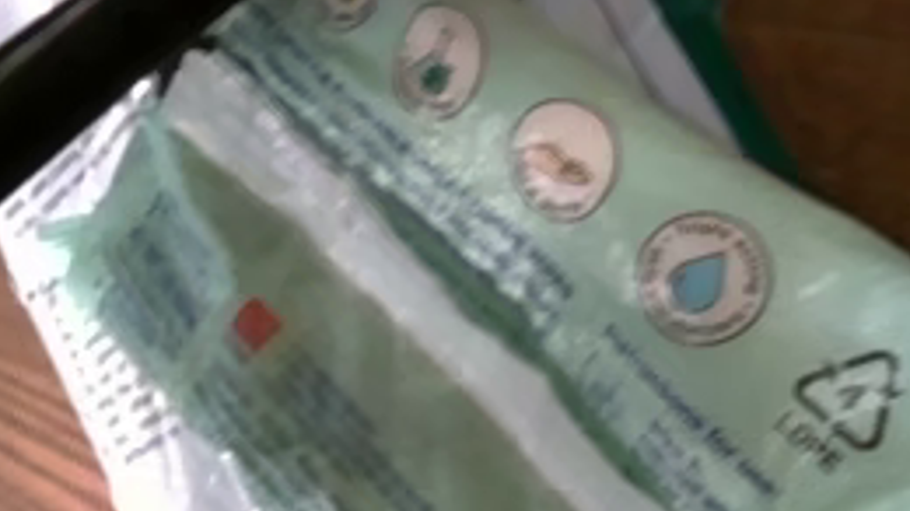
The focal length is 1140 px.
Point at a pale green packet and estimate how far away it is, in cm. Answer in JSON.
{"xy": [827, 407], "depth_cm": 12.0}
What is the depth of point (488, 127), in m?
0.14
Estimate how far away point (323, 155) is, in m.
0.15
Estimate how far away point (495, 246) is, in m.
0.14
